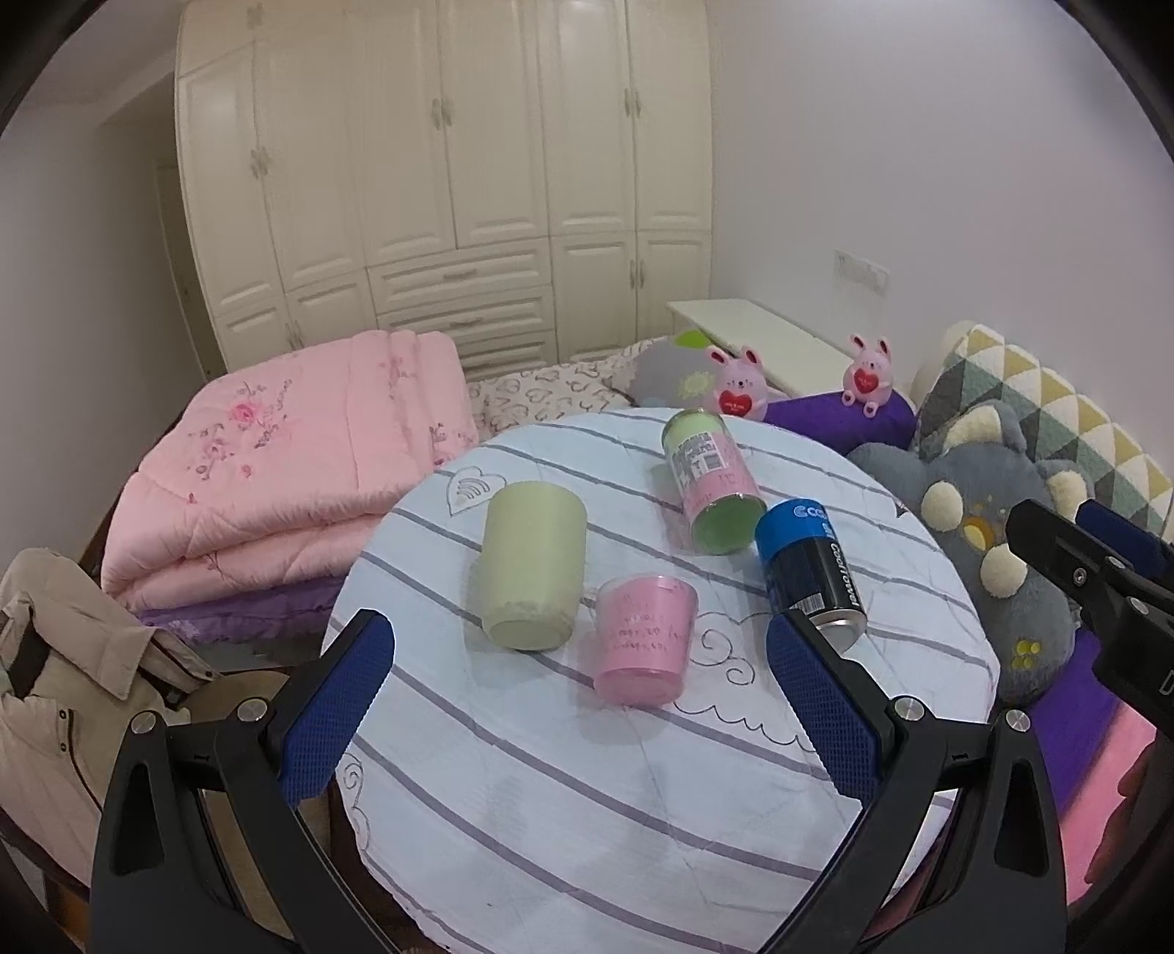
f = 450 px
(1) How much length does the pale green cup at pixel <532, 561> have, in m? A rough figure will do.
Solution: Roughly 0.12 m.
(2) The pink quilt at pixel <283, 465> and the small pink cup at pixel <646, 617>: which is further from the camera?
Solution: The pink quilt.
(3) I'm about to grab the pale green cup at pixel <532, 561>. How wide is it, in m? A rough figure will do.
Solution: Roughly 0.07 m.
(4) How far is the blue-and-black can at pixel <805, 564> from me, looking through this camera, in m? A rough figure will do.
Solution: Roughly 0.28 m.
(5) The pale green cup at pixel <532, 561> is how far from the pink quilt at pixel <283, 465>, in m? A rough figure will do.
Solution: Roughly 0.75 m.
